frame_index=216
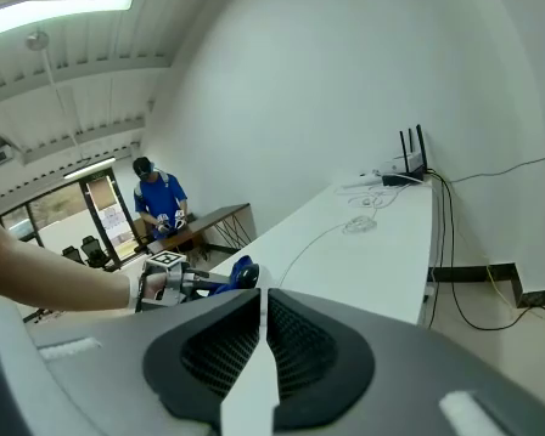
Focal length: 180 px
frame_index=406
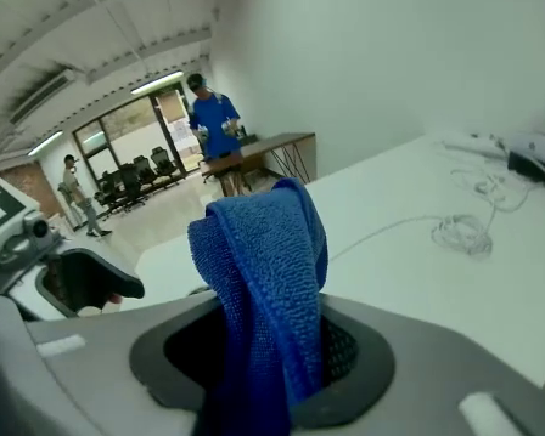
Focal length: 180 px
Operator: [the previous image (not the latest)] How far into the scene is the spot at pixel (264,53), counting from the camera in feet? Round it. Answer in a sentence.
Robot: In camera coordinates, the spot at pixel (264,53) has a depth of 3 ft.
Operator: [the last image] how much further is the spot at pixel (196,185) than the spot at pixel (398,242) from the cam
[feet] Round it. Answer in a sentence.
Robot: Seen from the camera, the spot at pixel (196,185) lies further off than the spot at pixel (398,242) by about 11 ft.
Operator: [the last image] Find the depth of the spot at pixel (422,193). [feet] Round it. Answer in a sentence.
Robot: Relative to the camera, the spot at pixel (422,193) sits at a depth of 1 ft.
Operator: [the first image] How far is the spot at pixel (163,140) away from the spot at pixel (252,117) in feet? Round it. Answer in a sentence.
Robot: Going straight from the spot at pixel (163,140) to the spot at pixel (252,117) covers 7 ft.
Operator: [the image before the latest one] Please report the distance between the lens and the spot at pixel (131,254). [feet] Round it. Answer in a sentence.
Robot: The camera sees the spot at pixel (131,254) at a depth of 12 ft.
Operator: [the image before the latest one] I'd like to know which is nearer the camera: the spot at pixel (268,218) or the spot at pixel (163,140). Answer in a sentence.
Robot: In the comparison between the spot at pixel (268,218) and the spot at pixel (163,140), the closer to the camera is the spot at pixel (268,218).
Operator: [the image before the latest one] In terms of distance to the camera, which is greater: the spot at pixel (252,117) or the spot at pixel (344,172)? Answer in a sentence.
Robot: Between the spot at pixel (252,117) and the spot at pixel (344,172), the one lying at greater depth is the spot at pixel (252,117).
